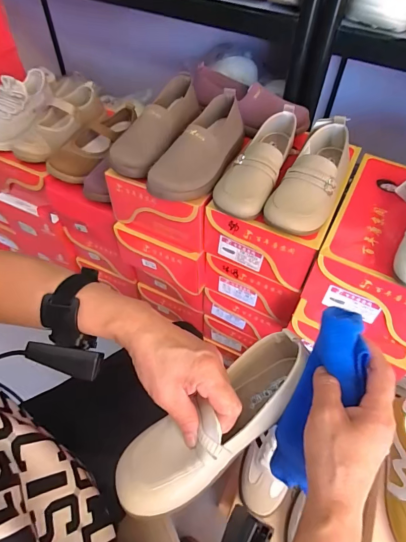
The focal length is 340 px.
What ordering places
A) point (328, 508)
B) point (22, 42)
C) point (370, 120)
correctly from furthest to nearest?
point (22, 42) > point (370, 120) > point (328, 508)

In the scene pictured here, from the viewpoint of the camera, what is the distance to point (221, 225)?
54.1 cm

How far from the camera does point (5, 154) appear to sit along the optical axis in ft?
2.453

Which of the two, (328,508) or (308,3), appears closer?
(328,508)

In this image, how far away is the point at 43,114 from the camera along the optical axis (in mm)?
785

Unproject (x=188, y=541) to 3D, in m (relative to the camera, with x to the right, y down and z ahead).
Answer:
(-0.027, 0.589, 0.758)

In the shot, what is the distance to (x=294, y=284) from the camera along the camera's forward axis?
0.561 meters

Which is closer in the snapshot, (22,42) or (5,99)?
(5,99)

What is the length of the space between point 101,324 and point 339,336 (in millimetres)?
218

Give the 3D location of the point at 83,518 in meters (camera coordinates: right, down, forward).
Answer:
(-0.092, 0.194, 0.276)

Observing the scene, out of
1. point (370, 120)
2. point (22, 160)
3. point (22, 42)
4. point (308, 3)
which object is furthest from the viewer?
point (22, 42)

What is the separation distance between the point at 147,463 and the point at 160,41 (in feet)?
3.329

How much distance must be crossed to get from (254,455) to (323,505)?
0.380 m

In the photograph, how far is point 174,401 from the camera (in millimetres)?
302

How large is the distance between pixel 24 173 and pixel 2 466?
2.172ft

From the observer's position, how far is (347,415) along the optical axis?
0.276 metres

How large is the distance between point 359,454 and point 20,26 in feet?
4.491

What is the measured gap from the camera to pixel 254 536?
26.3 centimetres

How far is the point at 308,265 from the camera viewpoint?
51.0 cm

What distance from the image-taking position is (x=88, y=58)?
1.147 metres

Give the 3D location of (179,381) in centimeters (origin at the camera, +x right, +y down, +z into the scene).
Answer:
(-1.9, 9.5, 29.8)

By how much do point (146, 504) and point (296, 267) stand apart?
14.48 inches

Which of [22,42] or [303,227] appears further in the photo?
[22,42]
